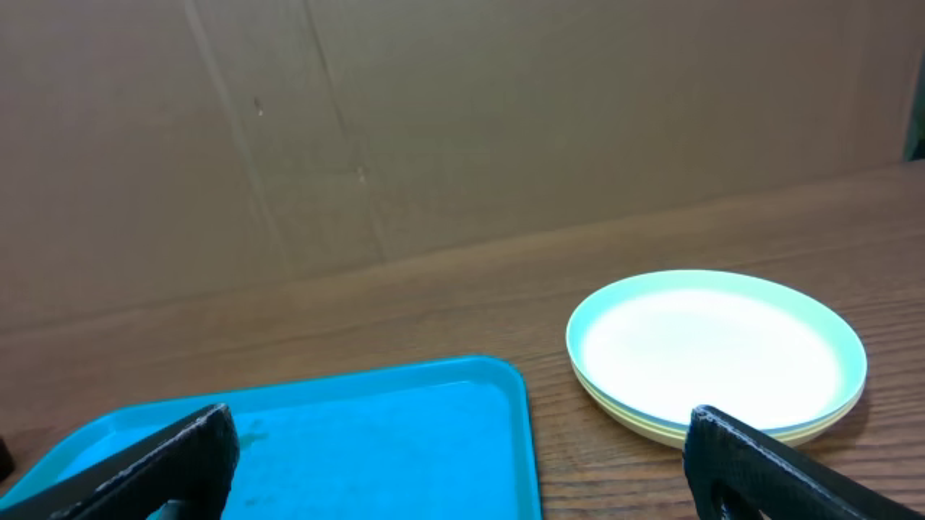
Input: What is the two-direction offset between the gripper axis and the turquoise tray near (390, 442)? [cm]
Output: left: 5.0 / down: 19.3
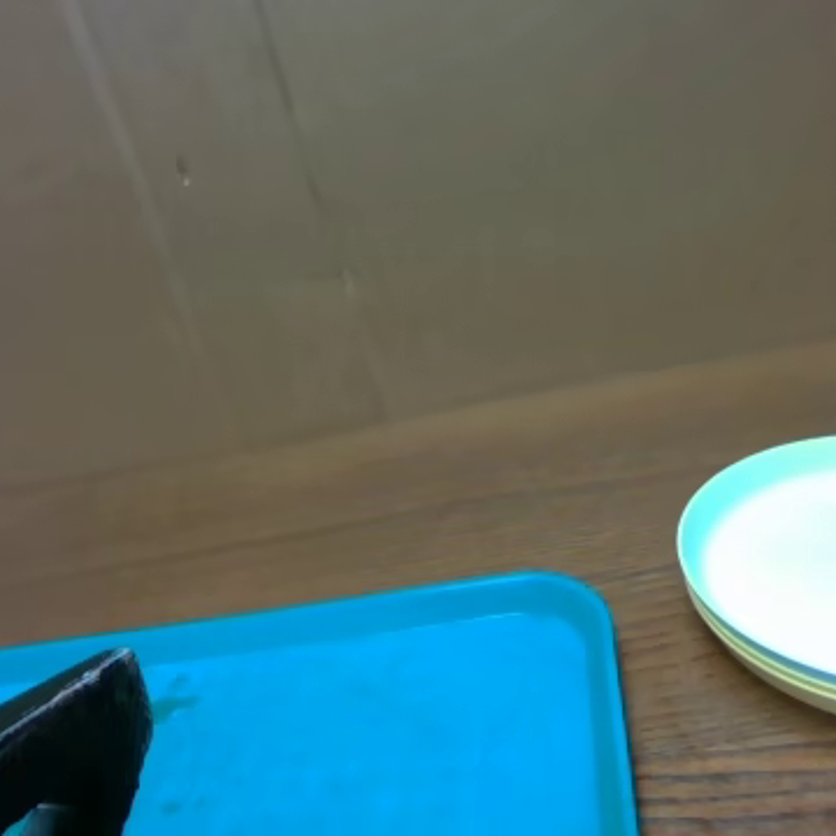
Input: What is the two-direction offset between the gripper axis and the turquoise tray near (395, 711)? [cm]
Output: left: 5.0 / down: 19.3
